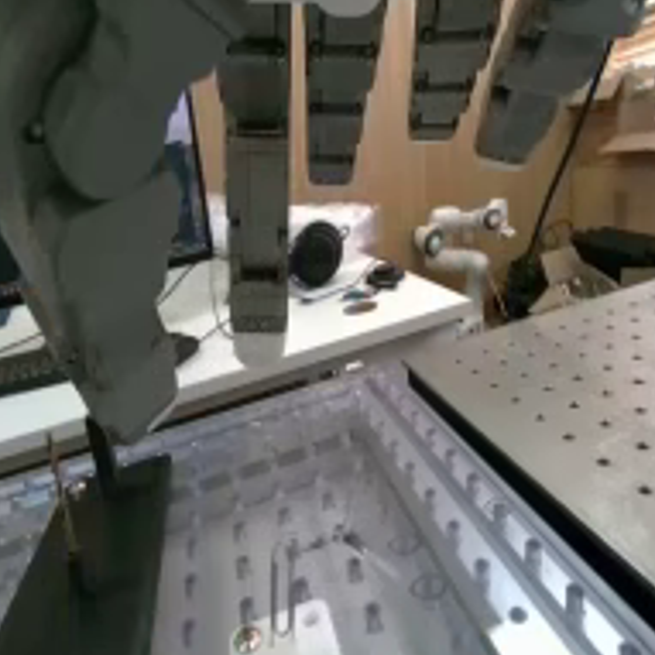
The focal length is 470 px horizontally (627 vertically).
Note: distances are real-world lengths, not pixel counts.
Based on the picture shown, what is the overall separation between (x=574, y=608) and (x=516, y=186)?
120.17 inches

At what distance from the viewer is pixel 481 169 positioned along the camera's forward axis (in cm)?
286.4

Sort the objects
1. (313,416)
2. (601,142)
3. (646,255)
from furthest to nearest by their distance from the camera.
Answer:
(601,142), (646,255), (313,416)

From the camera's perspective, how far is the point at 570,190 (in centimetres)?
302.8

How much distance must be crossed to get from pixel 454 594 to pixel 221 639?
0.10 meters

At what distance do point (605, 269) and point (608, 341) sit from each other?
2073mm

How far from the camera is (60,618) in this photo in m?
0.21

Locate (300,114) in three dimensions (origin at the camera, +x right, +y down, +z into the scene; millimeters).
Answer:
(-142, -824, 2422)

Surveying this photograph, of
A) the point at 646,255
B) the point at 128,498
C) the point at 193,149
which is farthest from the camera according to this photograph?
the point at 646,255

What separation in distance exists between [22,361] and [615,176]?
295.0 centimetres

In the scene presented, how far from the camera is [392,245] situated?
104.67 inches

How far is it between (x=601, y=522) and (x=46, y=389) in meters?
0.77

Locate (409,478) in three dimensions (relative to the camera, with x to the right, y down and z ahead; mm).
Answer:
(46, 64, 262)

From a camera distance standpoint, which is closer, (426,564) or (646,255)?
(426,564)

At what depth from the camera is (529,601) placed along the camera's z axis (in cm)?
18.2

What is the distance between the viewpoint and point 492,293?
114.08 inches

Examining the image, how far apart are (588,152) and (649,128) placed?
339 millimetres

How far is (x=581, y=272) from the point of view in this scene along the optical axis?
2.34 m

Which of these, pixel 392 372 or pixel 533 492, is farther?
pixel 392 372

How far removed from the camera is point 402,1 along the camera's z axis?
2456 mm

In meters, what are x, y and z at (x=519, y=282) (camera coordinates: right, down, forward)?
(1.194, -0.209, 2.937)

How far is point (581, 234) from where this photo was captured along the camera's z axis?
2.34 metres

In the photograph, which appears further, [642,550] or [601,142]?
[601,142]
